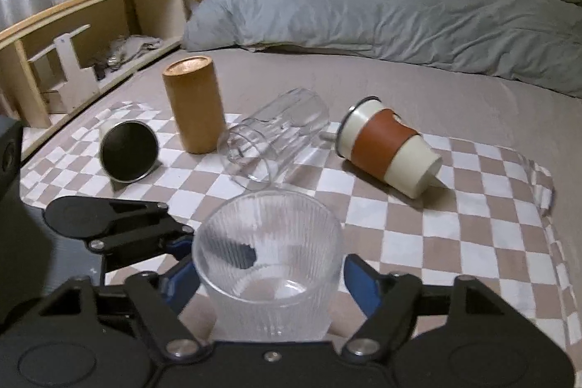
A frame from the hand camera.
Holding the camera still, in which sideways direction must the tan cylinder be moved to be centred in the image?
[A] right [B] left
A
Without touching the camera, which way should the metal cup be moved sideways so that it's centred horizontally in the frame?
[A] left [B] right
B
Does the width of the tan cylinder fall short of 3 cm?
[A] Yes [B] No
B
